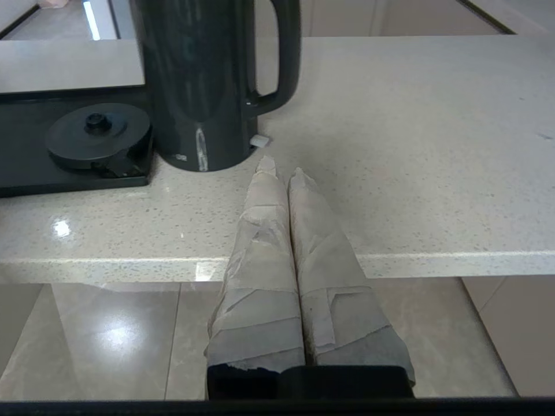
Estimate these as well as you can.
Which one is more in the foreground, the surface at [335, 143] or the surface at [362, 204]? Answer in JSON.
Answer: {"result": "surface at [362, 204]"}
depth from camera for the surface at [25, 394]
In m, please. Answer in JSON.
Answer: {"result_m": 1.07}
Distance of the kettle located at [198, 86] from the lens? In m, please. Answer in JSON.
Answer: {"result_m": 0.39}
Check if the surface at [160, 196] is closer to camera than the surface at [150, 394]. Answer in JSON.
Answer: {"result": true}
what is distance of the surface at [403, 214] to the camera
In m, please. Answer in JSON.
Answer: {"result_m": 0.42}
How far from the surface at [362, 204] is the kettle located at [198, 86]? In m, please. Answer in JSON.
Answer: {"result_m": 0.22}
